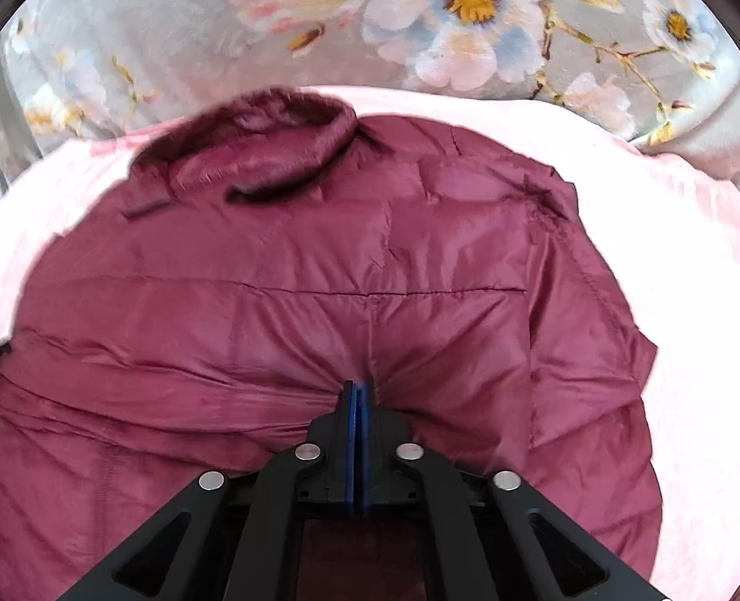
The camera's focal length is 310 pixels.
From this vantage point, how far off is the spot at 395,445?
7.6 centimetres
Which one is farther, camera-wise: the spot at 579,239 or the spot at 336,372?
the spot at 579,239
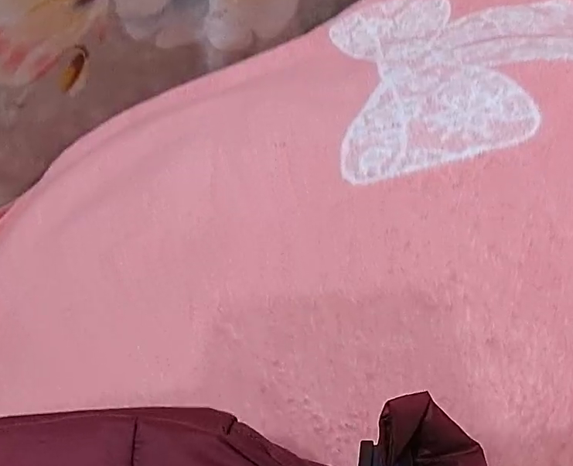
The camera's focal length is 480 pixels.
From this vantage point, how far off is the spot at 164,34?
44.7 centimetres
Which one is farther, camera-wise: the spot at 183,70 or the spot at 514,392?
the spot at 183,70
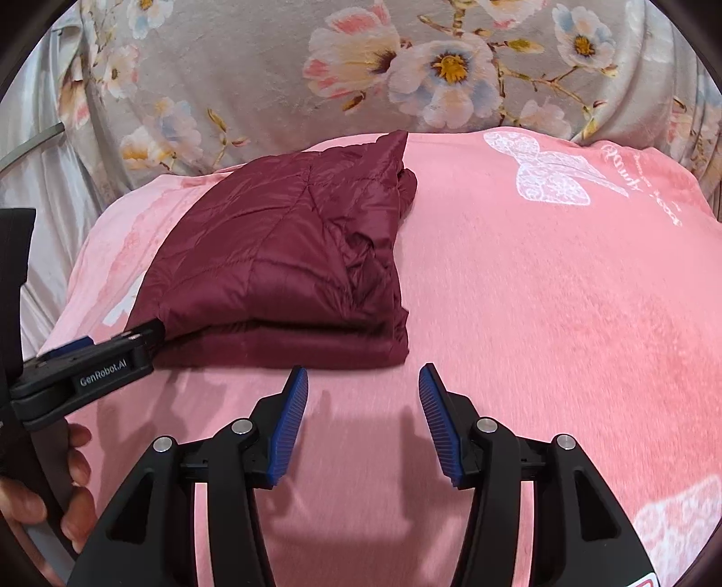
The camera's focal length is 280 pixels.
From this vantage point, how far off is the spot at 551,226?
23.3 centimetres
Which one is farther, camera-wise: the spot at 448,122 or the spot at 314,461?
the spot at 448,122
